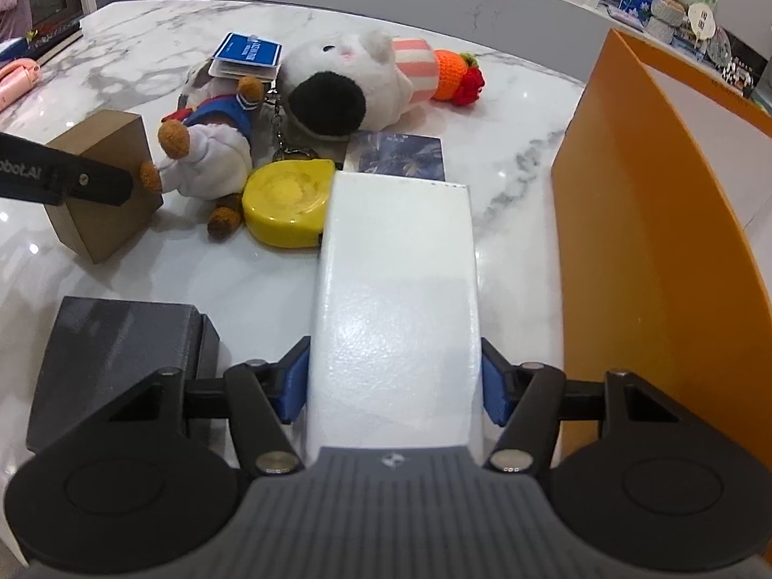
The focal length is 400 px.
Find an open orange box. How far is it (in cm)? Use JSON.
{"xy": [648, 222], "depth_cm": 12.9}
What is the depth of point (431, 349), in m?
0.116
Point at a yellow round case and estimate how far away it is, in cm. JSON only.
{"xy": [285, 201], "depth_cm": 19.7}
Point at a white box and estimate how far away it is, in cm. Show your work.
Pixel: (397, 286)
Opposite edges: (313, 316), (478, 318)
Size in pixels = sqrt((478 - 313)^2 + (318 - 316)^2) = 165 px
True size ≈ 5.1 cm
Depth = focal length * true size / size in pixels = 400 * 5.1 / 165 = 12.4 cm
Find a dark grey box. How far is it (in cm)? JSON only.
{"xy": [114, 350], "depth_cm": 12.6}
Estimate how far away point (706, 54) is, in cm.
111.7
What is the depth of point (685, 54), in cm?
111.0
